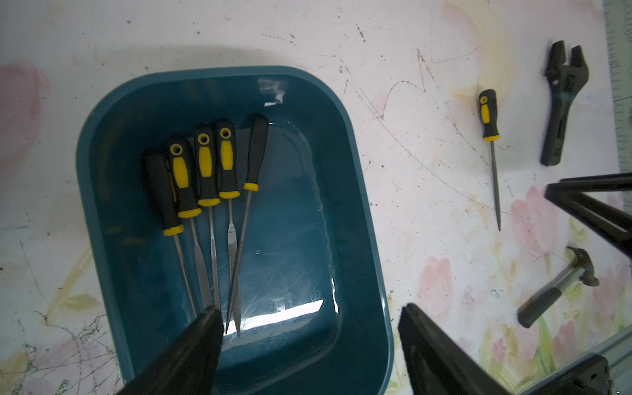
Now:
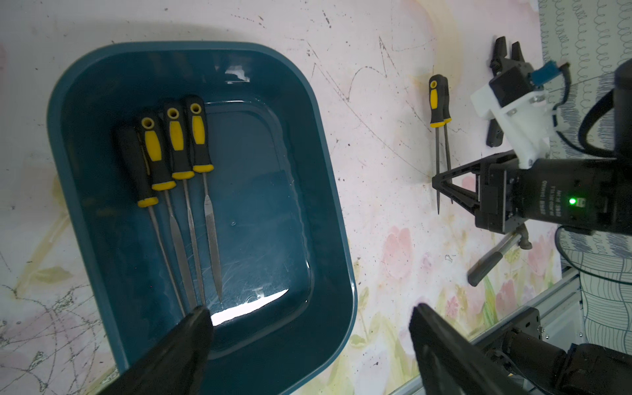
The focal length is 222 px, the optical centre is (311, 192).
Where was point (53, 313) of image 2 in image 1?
[79, 341]
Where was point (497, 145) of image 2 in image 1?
[554, 164]
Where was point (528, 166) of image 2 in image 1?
moved
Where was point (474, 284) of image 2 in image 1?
[526, 325]
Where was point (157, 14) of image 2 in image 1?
[189, 38]
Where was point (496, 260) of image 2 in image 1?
[553, 297]
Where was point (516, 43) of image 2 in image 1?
[577, 48]
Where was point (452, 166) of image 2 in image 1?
[500, 188]
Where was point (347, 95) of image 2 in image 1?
[381, 113]
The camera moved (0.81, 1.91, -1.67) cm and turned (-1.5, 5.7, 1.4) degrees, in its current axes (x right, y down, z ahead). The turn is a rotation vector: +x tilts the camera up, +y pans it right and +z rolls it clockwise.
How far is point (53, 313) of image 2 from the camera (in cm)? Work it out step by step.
In image 1: (79, 341)
Lens distortion: small, but non-square pixels can throw off triangulation
Estimated depth ≈ 16.6 cm
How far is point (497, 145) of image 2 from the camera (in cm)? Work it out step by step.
In image 1: (554, 164)
Lens distortion: small
With the camera's turn undone = (554, 164) rotated by (1.5, -5.7, -1.4) degrees = (510, 156)
Parallax in x = 510 - 497 = 13 px
Pixels from centre = 510 - 311 = 199 px
Depth = (focal length × move right - pixels from centre × move ahead) / parallax = (222 × 0.81 - 199 × (-1.67)) / 13 = (179.82 - (-332.33)) / 13 = 512.15 / 13 = 39.4 cm
